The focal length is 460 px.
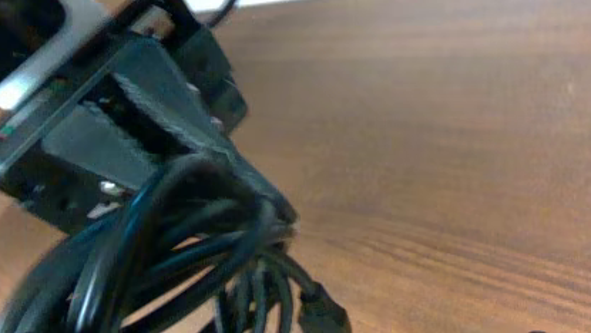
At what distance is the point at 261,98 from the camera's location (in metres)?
0.703

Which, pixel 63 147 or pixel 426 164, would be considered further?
pixel 426 164

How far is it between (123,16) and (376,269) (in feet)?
1.120

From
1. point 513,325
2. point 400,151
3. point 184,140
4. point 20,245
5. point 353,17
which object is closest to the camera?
point 184,140

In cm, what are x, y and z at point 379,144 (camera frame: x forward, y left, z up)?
(53.8, -9.8, 2.5)

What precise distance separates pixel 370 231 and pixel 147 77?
0.353 m

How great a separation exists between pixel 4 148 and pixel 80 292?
90 mm

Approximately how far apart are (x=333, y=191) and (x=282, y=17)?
0.405 meters

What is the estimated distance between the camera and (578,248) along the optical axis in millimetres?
371

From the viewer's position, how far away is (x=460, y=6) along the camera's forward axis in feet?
1.996

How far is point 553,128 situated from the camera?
17.51 inches

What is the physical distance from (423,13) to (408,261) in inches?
14.41

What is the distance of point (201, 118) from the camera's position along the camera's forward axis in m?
0.155

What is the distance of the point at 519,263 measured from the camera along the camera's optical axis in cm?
38.6

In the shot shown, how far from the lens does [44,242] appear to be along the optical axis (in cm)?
76.0

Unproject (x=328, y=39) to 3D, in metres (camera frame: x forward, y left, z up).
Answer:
(0.710, -0.050, 0.192)

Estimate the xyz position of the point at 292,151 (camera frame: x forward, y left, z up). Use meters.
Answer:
(0.602, 0.003, 0.019)

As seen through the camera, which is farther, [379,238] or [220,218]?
[379,238]

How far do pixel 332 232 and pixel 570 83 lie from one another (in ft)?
0.933

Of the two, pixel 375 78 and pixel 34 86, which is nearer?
pixel 34 86

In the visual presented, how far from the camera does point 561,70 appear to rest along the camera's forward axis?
18.80 inches

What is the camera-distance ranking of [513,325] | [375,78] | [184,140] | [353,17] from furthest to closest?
[353,17]
[375,78]
[513,325]
[184,140]

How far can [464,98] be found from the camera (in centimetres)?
51.8
